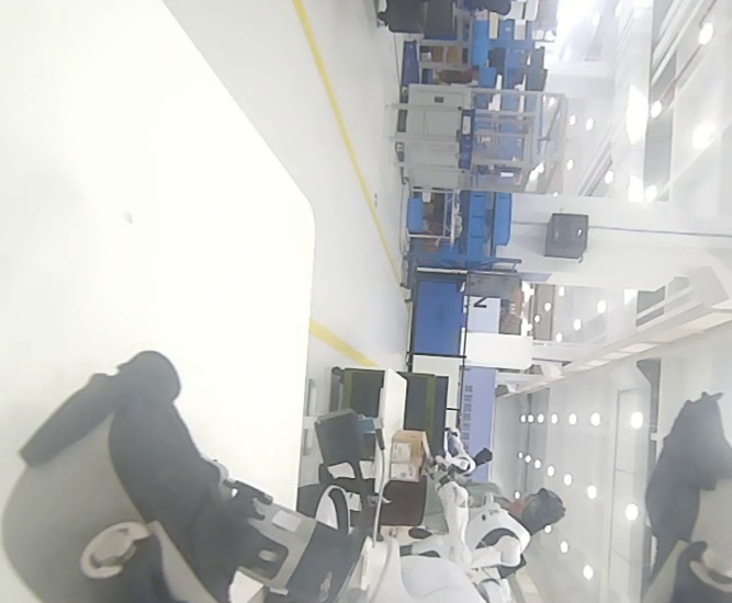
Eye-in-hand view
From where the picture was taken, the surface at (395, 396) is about 253cm away.
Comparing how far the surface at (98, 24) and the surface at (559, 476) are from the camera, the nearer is the surface at (98, 24).
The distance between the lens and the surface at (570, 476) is 612cm.
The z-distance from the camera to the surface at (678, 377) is 532cm.
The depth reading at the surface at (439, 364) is 642cm.
